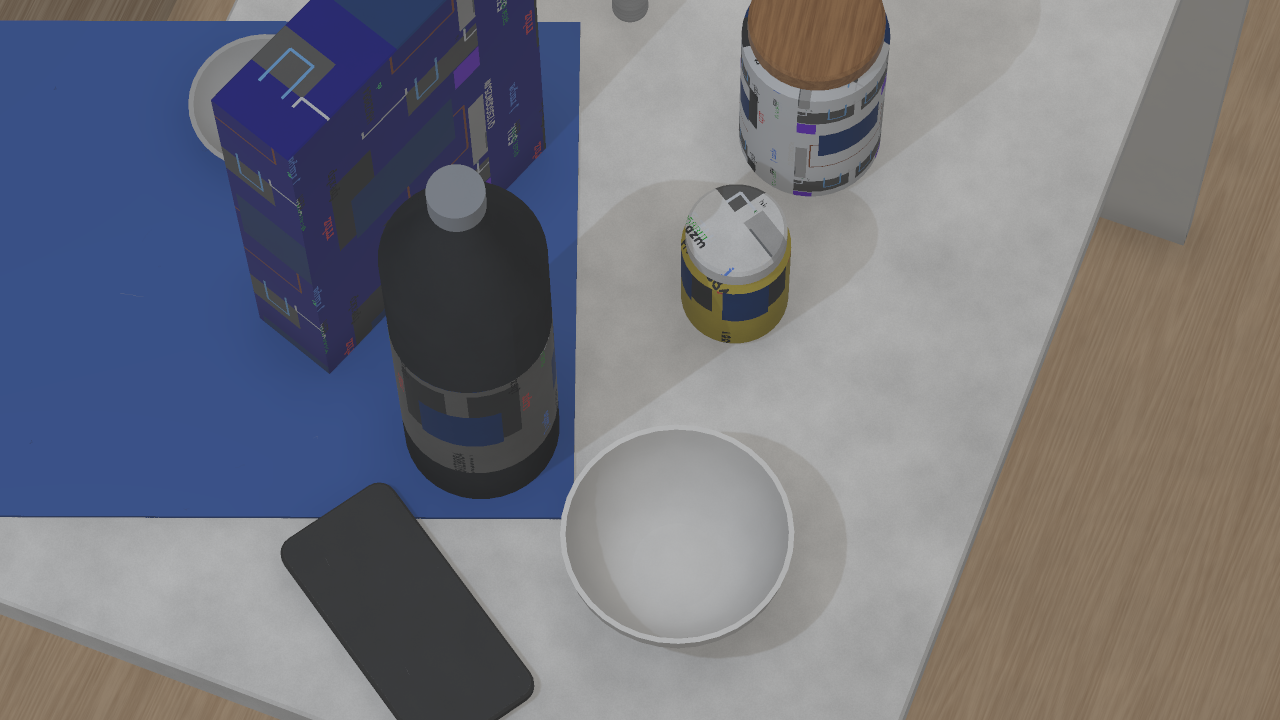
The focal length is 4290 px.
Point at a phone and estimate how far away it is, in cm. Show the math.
Position in the image: (405, 612)
Opposite edges: (353, 658), (460, 580)
Span in the image = √((460 - 353)² + (658 - 580)²) = 132 px
Physical span ≈ 7.4 cm
Distance from the camera = focal length · physical span / span in the image = 4290 · 7.4 / 132 = 240.5 cm
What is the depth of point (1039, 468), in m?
3.41
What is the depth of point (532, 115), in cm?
243.9
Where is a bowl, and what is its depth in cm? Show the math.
Position in the image: (677, 535)
Opposite edges: (560, 536), (793, 536)
Span in the image = 793 - 560 = 233 px
Physical span ≈ 12.8 cm
Distance from the camera = focal length · physical span / span in the image = 4290 · 12.8 / 233 = 235.7 cm
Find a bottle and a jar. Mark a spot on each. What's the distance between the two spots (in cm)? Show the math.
Bottle: at (471, 334), depth ≈ 219.6 cm
Jar: at (812, 91), depth ≈ 236.2 cm
Offset across the image ≈ 22.6 cm
Depth offset = 236.2 - 219.6 = 16.6 cm
Straight-line distance = √(offset across the image² + depth offset²) = √(22.6² + 16.6²) = 28.0 cm
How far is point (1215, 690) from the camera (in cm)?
333.9
